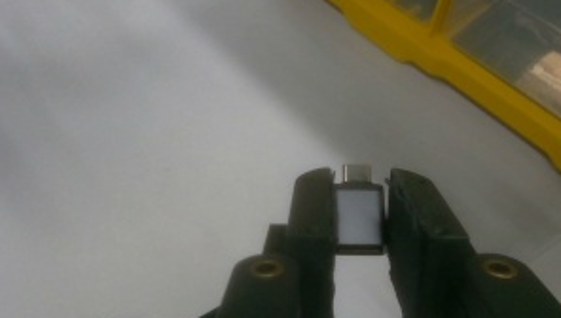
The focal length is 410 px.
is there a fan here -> No
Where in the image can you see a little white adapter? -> (359, 218)
